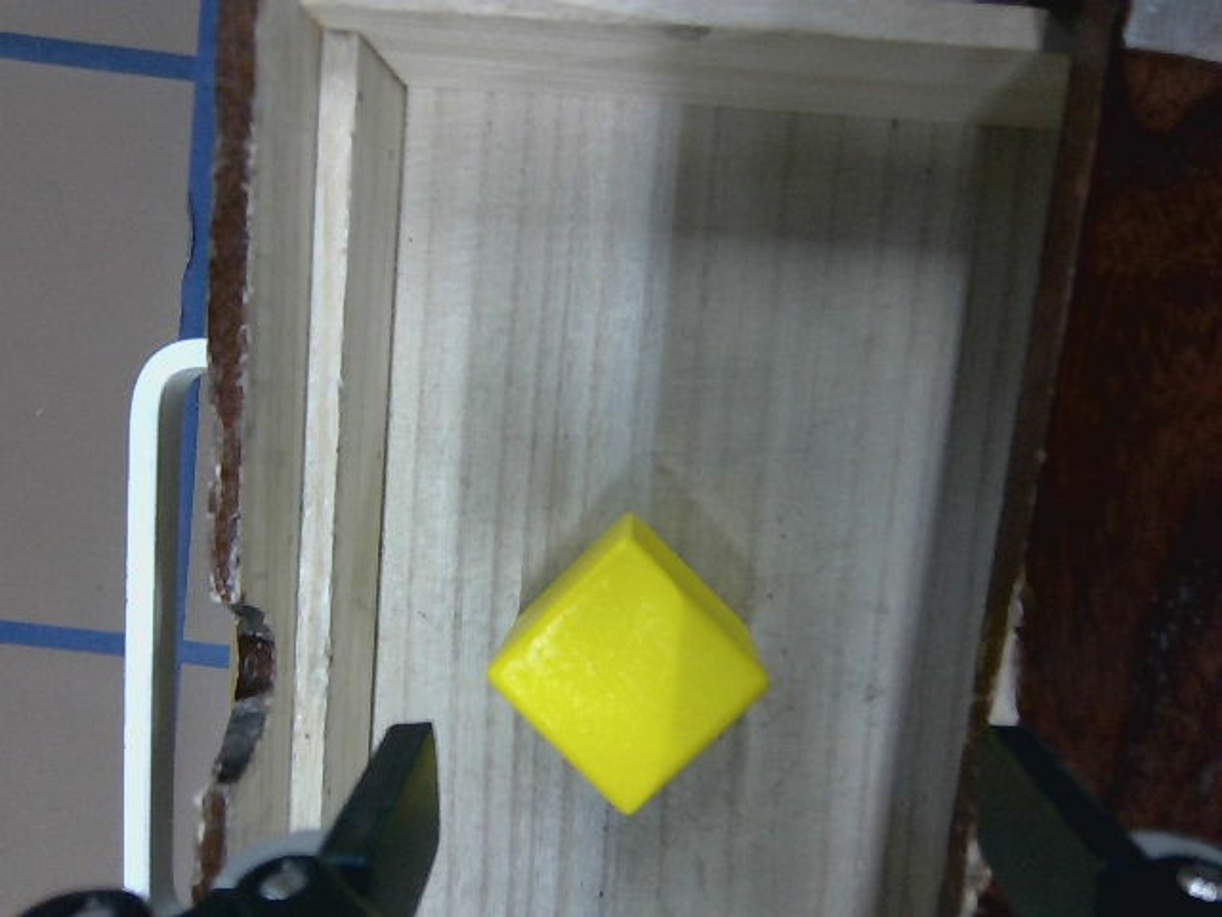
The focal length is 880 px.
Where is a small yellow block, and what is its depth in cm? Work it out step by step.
Location: (625, 663)
Endpoints: (552, 586), (710, 744)
Span in the image = √((710 - 552)² + (744 - 586)²) = 223 px
Actual span ≈ 5.4 cm
Distance = focal length × actual span / span in the image = 880 × 5.4 / 223 = 21.3 cm
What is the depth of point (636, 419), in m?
0.255
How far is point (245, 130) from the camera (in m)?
0.184
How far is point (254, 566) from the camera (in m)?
0.198
